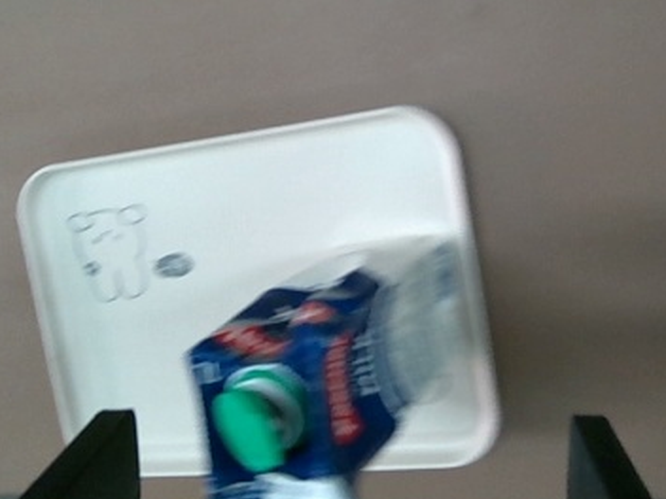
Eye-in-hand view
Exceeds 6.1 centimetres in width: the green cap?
No.
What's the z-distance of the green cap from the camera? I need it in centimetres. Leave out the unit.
25.9
